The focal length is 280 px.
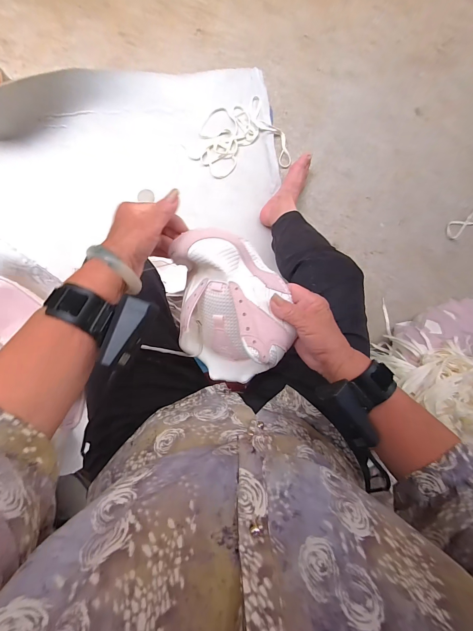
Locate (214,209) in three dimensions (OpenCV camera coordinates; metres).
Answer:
(-0.064, -0.301, 0.799)

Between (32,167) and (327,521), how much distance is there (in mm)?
1046

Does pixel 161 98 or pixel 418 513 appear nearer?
pixel 418 513

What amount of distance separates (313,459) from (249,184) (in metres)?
0.722

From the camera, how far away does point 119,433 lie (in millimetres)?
343

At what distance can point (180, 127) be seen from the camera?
77.8 cm

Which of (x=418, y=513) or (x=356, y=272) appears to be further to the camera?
(x=356, y=272)

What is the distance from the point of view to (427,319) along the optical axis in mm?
738

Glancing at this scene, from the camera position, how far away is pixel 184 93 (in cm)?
76.6

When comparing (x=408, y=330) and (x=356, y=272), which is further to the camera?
(x=408, y=330)

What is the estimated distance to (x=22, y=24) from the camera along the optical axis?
76.3 cm

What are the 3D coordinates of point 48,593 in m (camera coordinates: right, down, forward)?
(-0.096, 0.142, 0.144)

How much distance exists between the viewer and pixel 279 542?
0.587 feet

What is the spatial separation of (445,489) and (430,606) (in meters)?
0.124

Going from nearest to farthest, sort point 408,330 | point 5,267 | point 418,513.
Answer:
point 418,513, point 5,267, point 408,330

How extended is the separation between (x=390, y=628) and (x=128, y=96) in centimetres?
102.5

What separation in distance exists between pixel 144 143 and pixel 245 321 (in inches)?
28.64

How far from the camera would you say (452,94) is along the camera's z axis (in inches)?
33.72

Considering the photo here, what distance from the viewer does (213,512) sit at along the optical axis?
186mm

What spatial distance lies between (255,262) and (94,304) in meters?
0.188

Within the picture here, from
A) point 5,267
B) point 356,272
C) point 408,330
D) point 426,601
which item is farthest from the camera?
point 408,330

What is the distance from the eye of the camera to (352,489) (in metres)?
0.228

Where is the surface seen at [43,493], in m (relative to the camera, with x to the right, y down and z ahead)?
(-0.154, 0.142, 0.225)
